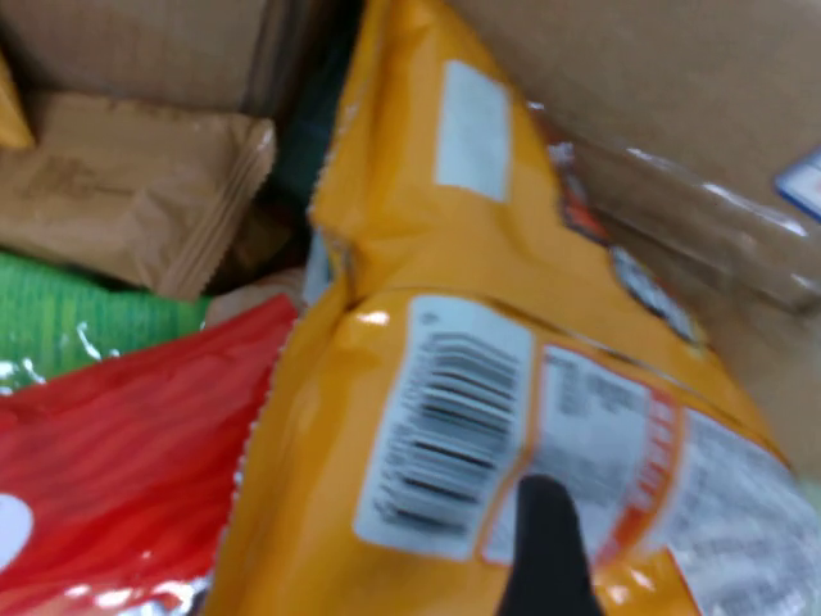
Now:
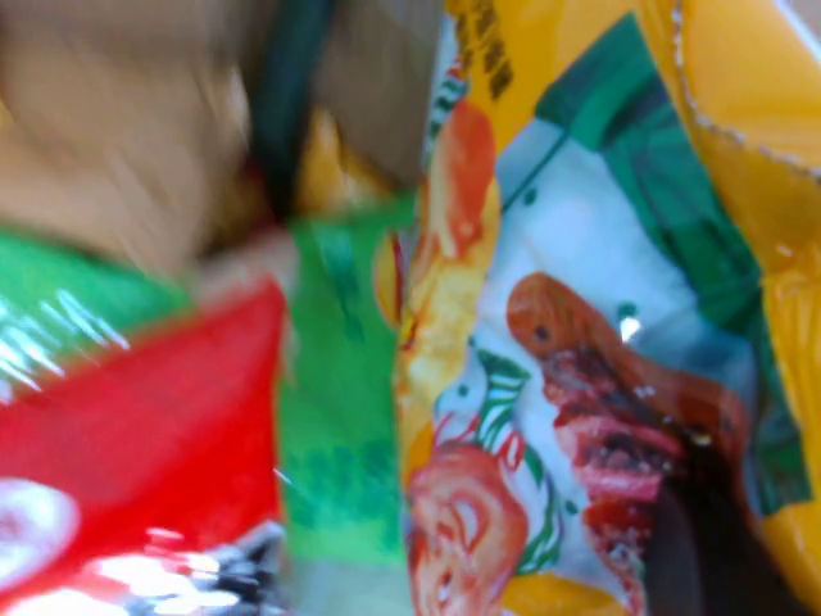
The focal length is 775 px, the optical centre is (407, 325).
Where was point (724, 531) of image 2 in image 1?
on the gripper
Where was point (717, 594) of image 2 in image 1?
on the gripper
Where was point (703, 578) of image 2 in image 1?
on the gripper
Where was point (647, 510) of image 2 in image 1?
on the gripper
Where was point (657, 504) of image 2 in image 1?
on the gripper
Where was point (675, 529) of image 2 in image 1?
on the gripper
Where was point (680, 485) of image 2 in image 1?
on the gripper
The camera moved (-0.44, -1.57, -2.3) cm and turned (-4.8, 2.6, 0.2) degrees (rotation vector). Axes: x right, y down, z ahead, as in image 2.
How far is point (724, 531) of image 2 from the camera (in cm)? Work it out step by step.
Same point in image 1: it moves with the camera, so can't triangulate
Depth by eye ≈ 9.6 cm
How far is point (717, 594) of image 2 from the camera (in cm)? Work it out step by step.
Same point in image 1: it moves with the camera, so can't triangulate
Depth by eye ≈ 8.2 cm
